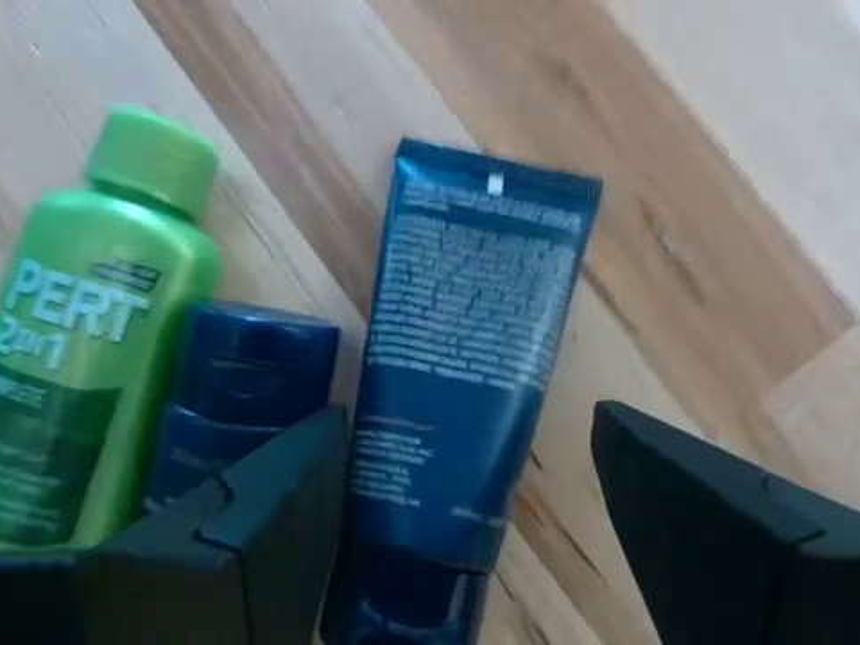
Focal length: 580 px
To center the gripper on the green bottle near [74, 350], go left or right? left
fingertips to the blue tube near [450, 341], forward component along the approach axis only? approx. 6 mm
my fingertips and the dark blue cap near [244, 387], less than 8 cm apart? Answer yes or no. yes
